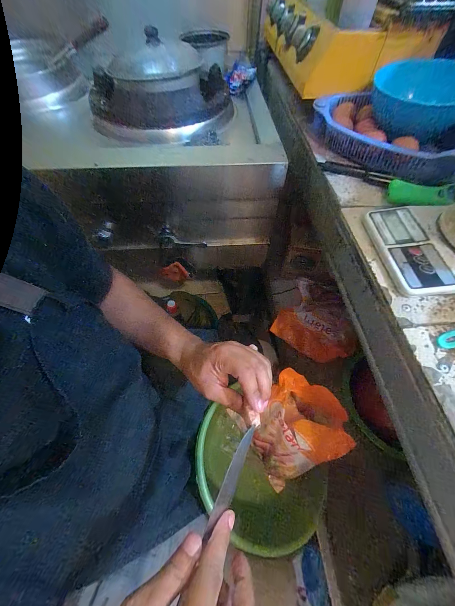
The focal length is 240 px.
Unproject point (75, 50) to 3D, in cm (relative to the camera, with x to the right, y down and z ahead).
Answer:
(-39.0, -64.8, 60.9)

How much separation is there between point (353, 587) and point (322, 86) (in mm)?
1080

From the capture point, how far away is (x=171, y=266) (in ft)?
2.222

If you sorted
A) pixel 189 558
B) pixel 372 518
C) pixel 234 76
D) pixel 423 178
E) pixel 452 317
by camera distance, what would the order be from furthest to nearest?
pixel 234 76 > pixel 372 518 > pixel 423 178 > pixel 452 317 > pixel 189 558

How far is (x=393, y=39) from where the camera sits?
44.0 centimetres

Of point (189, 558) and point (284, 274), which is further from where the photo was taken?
point (284, 274)

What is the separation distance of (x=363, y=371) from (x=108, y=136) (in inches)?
33.64

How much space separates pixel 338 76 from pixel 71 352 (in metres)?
0.814

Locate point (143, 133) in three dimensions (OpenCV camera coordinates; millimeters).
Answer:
(-196, -397, 556)

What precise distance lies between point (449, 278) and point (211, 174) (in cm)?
42.0

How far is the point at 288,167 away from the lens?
0.468 metres

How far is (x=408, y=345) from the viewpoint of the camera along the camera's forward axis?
0.263 metres

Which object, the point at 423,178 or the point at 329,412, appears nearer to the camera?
the point at 423,178

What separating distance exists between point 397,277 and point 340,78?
1.880 feet

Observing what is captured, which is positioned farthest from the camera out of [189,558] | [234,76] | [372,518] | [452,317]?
[234,76]

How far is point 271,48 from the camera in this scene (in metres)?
0.643

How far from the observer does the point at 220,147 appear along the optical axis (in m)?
0.536

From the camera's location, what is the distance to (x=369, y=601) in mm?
406

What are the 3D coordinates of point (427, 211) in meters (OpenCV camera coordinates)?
(0.289, -0.132, 0.342)

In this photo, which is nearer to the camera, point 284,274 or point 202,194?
point 202,194

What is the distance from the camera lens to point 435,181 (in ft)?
1.247

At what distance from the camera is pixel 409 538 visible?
0.437m

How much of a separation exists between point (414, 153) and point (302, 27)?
0.349 metres
